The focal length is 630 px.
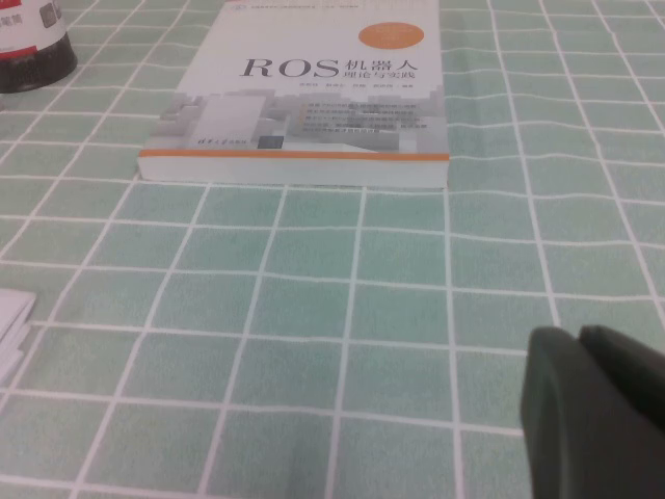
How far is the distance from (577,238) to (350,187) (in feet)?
0.43

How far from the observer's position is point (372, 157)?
14.91 inches

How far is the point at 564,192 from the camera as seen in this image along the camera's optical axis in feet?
1.22

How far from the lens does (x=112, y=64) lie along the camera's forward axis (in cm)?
52.0

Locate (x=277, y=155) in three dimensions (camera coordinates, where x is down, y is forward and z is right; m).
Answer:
(-0.062, 0.384, -0.028)

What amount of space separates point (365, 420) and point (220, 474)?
0.199 ft

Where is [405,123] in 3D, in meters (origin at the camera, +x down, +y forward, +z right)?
(-0.087, 0.408, 0.053)

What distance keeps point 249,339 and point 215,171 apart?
5.32 inches

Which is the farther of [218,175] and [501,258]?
[218,175]

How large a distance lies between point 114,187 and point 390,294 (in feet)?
0.62

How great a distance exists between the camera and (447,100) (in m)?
0.46

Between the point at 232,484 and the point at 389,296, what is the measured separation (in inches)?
4.66

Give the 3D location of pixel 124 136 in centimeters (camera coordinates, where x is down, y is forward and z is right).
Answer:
(-8.2, 43.3, -13.7)

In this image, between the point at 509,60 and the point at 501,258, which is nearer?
the point at 501,258

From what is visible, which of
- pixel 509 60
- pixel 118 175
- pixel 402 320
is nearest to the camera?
pixel 402 320

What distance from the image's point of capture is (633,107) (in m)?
0.44

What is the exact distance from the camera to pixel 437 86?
44.5 centimetres

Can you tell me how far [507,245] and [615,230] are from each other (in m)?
0.06

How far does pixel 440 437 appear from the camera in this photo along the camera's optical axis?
25.1 cm

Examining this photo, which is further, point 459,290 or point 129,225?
point 129,225

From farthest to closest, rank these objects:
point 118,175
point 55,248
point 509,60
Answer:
point 509,60 → point 118,175 → point 55,248

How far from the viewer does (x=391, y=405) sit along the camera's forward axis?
0.26m

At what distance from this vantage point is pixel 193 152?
1.273 feet
